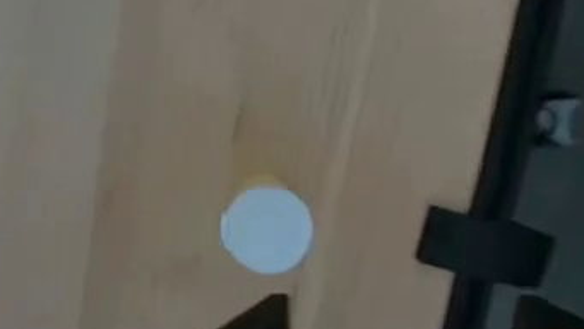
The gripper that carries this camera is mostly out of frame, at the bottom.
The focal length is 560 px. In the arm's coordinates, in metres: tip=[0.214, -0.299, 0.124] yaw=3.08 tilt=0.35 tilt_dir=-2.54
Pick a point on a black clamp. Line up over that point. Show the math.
Black clamp: at (485, 245)
Going straight down, the gripper lands at: (302, 236)
Offset right in the picture ≈ 0.077 m
Offset up in the picture ≈ -0.005 m
Picture right, in the arm's axes = (cos(yaw), sin(yaw)) = (cos(3.08), sin(3.08)) = (-0.998, 0.062)
Picture up, in the arm's axes = (-sin(yaw), cos(yaw)) = (-0.062, -0.998)
Move = offset right × picture right + offset up × picture up = 0.077 × (-0.998, 0.062) + (-0.005) × (-0.062, -0.998) = (-0.077, 0.010) m
Target = tip + move = (0.214, -0.299) + (-0.077, 0.010) = (0.137, -0.289) m
Distance to move = √((-0.077)² + 0.010²) = 0.078 m
Already lined up (within 0.02 m)? 0.078 ≥ 0.02, so no
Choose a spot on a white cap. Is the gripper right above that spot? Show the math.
White cap: at (266, 232)
Going straight down, the gripper lands at: (302, 236)
Offset right in the picture ≈ -0.021 m
Offset up in the picture ≈ 0.012 m
Picture right, in the arm's axes = (cos(yaw), sin(yaw)) = (cos(3.08), sin(3.08)) = (-0.998, 0.062)
Picture up, in the arm's axes = (-sin(yaw), cos(yaw)) = (-0.062, -0.998)
Move = offset right × picture right + offset up × picture up = -0.021 × (-0.998, 0.062) + 0.012 × (-0.062, -0.998) = (0.020, -0.013) m
Target = tip + move = (0.214, -0.299) + (0.020, -0.013) = (0.234, -0.312) m
Distance to move = √(0.020² + (-0.013)²) = 0.024 m
Lined up (within 0.02 m)? 0.024 ≥ 0.02, so no
